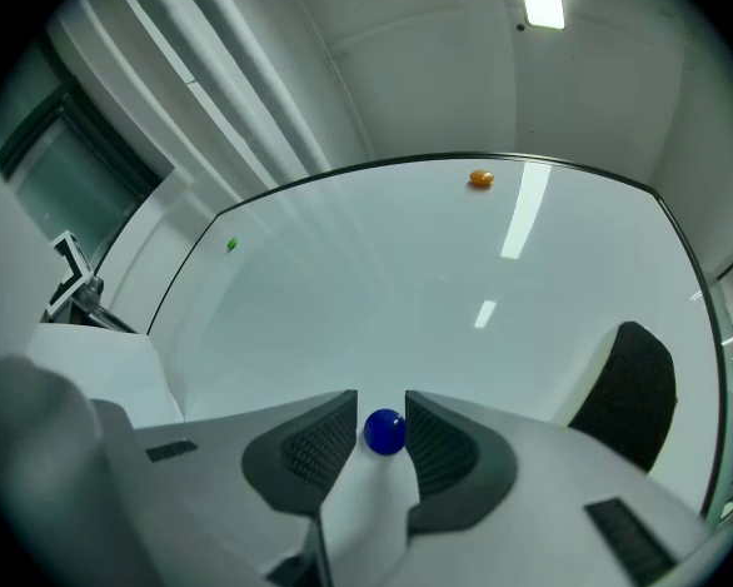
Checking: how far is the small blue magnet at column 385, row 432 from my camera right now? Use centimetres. approximately 9.8 cm
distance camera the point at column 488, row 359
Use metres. approximately 0.106 m
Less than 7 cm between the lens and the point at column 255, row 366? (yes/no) no
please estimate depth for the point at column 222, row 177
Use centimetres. approximately 73.5 cm
